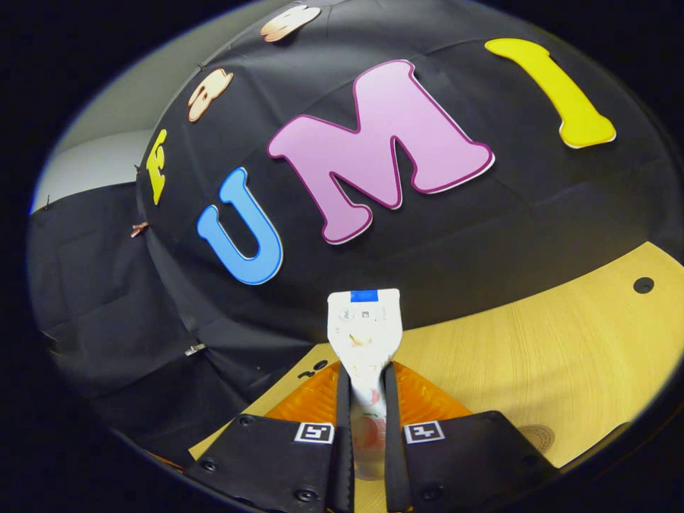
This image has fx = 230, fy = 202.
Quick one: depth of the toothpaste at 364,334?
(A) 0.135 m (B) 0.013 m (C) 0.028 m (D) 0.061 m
A
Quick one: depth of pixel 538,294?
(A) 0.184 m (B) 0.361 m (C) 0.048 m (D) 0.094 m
B
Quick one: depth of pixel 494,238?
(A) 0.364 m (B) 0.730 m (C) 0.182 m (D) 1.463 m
A
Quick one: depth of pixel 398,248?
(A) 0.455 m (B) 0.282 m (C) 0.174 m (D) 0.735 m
A
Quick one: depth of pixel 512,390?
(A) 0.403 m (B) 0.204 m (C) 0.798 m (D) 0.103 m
B
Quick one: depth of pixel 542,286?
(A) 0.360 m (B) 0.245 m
A
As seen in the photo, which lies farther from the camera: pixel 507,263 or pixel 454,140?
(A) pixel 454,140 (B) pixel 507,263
B
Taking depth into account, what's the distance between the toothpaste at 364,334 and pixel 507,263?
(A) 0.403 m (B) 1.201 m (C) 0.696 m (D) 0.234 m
A
